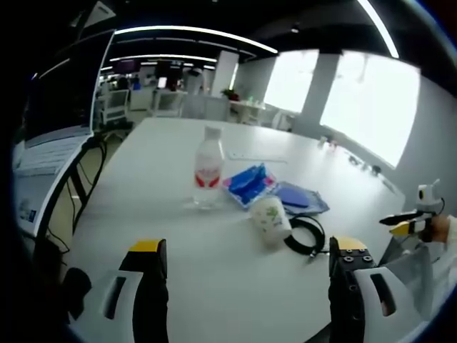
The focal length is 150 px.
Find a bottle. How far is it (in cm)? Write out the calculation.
Pixel: (208, 168)
Edge pixels: (195, 165), (221, 170)
Size in the image = sqrt((221 - 195)^2 + (170 - 165)^2) = 26 px
Real size ≈ 4.9 cm
Depth = focal length * real size / size in the image = 150 * 4.9 / 26 = 28.3 cm
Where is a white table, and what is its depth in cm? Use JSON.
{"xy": [214, 286], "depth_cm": 18.4}
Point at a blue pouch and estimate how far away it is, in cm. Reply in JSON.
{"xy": [250, 184], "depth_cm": 38.4}
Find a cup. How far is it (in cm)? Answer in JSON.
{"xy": [270, 216], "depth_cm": 27.4}
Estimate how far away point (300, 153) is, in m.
0.868
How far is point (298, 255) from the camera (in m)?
0.266
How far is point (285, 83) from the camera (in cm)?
343.3
